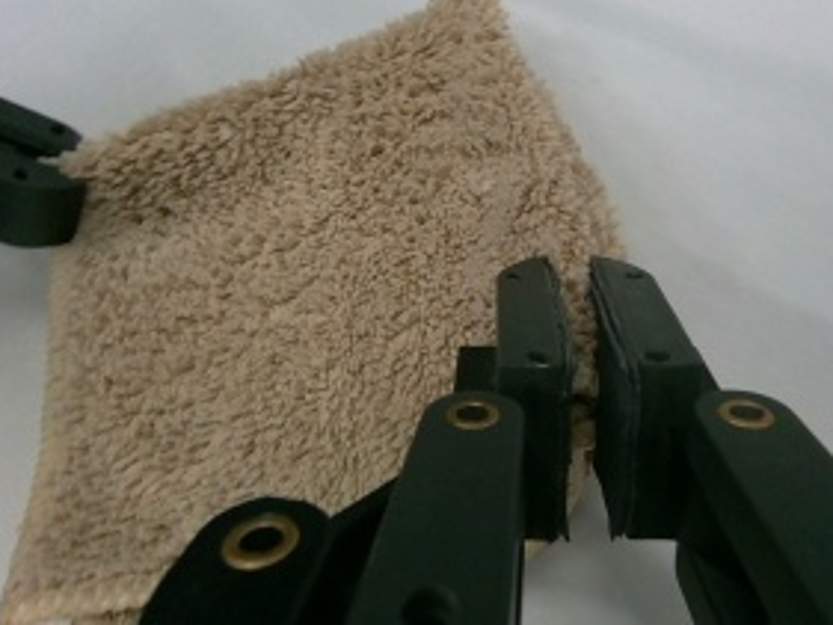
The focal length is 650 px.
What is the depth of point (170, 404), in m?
0.126
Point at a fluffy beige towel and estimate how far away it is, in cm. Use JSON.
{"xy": [315, 208], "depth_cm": 15.6}
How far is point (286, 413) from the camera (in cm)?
11.6
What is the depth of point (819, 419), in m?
0.120
